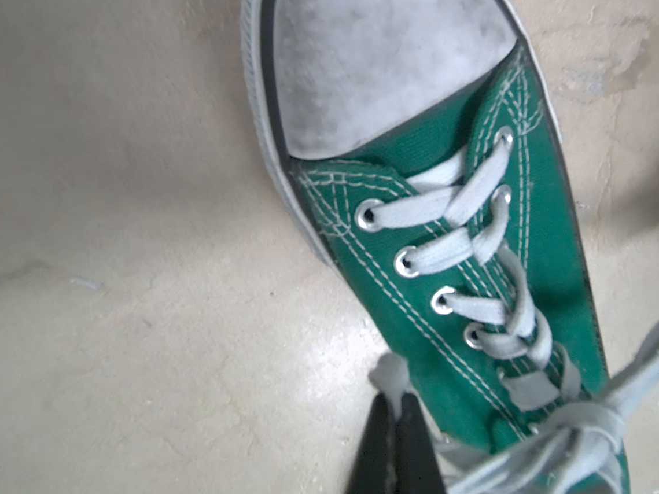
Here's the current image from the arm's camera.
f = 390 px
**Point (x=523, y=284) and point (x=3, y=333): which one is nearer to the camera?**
point (x=523, y=284)

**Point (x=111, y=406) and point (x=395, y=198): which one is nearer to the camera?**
point (x=395, y=198)

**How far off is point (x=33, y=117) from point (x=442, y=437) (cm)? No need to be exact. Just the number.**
16

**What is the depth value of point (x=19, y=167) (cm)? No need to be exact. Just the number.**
14

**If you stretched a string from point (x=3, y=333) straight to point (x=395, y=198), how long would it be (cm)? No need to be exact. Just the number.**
14

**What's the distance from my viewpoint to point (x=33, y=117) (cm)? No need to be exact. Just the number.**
13

